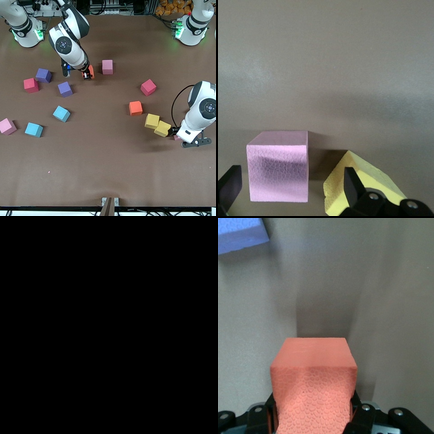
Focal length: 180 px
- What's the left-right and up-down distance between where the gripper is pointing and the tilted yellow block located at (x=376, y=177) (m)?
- Move the gripper 0.087 m to the right and 0.010 m down.
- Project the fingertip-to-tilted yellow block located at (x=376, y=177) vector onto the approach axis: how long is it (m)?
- 0.018 m from the fingertips.
